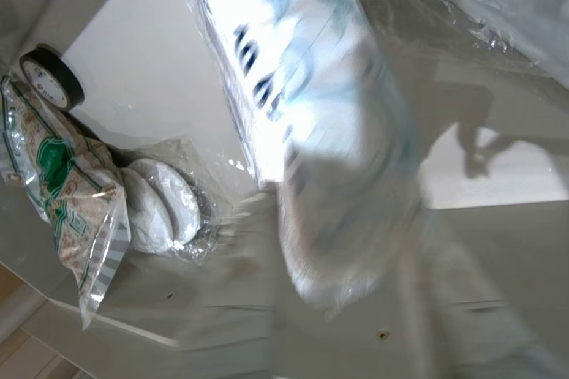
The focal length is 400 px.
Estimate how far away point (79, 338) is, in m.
0.458
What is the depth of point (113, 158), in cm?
46.5
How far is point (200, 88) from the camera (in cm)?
30.3
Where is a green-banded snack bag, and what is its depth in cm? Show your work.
Pixel: (53, 161)
Endpoints: (8, 75), (114, 273)
Size in pixels = √((114 - 8)² + (273 - 75)²) = 225 px
Real size ≈ 25.5 cm
Depth = focal length · real size / size in pixels = 400 · 25.5 / 225 = 45.3 cm
